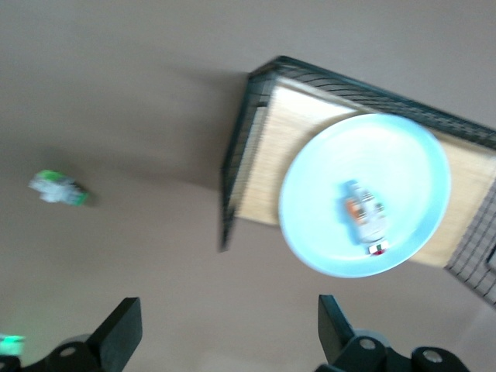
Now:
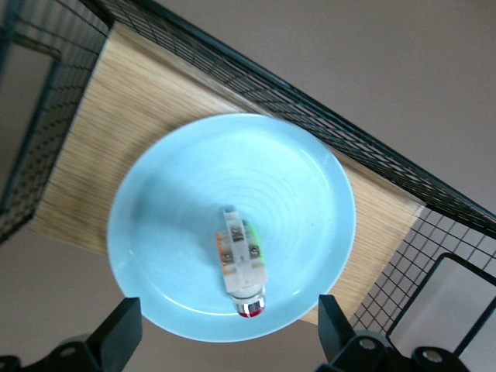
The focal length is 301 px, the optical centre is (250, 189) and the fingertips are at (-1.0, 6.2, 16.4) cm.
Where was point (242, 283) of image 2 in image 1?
[372, 230]
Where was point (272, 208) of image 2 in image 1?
[383, 177]
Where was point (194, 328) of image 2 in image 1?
[333, 268]
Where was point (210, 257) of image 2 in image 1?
[342, 218]
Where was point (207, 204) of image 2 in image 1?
[337, 180]
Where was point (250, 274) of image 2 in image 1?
[377, 223]
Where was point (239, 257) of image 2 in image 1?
[369, 212]
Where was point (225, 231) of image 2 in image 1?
[355, 196]
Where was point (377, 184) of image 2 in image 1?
[463, 147]
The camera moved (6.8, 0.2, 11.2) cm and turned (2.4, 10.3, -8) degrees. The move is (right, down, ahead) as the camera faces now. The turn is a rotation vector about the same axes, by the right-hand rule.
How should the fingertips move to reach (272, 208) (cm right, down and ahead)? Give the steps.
In image 1: (383, 177)
Lens distortion: small
Corrected for the turn = (383, 177) rotated by (-2.4, -10.3, 8) degrees = (322, 204)
Disparity in x = 322 − 272 = 50 px
Pixels from centre = 322 − 250 = 72 px
Depth = (focal length × move right − pixels from centre × move ahead) / disparity = (301 × 6.8 − 72 × 11.2) / 50 = (2046.8 − 806.4) / 50 = 1240.4 / 50 = 24.8 cm
Right of the camera = (x − centre x) × depth / focal length = (272 − 250) × 24.8 / 301 = 1.8 cm
Down from the camera = (y − centre y) × depth / focal length = (208 − 189) × 24.8 / 301 = 1.6 cm
From the fingertips = (right, down, depth) − fingertips = (1.8, 1.6, 24.8) − (-1.0, 6.2, 16.4) = (2.8, -4.6, 8.4) cm
Would closing now pinch that exact spot? no
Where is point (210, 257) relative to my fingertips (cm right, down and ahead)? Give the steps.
In image 1: (342, 218)
Lens distortion: small
Corrected for the turn = (342, 218) rotated by (-2.4, -10.3, 8) degrees = (280, 238)
Disparity in x = 280 − 210 = 70 px
Pixels from centre = 280 − 250 = 30 px
Depth = (focal length × move right − pixels from centre × move ahead) / disparity = (301 × 6.8 − 30 × 11.2) / 70 = (2046.8 − 336) / 70 = 1710.8 / 70 = 24.4 cm
Right of the camera = (x − centre x) × depth / focal length = (210 − 250) × 24.4 / 301 = -3.2 cm
Down from the camera = (y − centre y) × depth / focal length = (257 − 189) × 24.4 / 301 = 5.5 cm
From the fingertips = (right, down, depth) − fingertips = (-3.2, 5.5, 24.4) − (-1.0, 6.2, 16.4) = (-2.2, -0.7, 8.0) cm
Would closing now pinch that exact spot? no
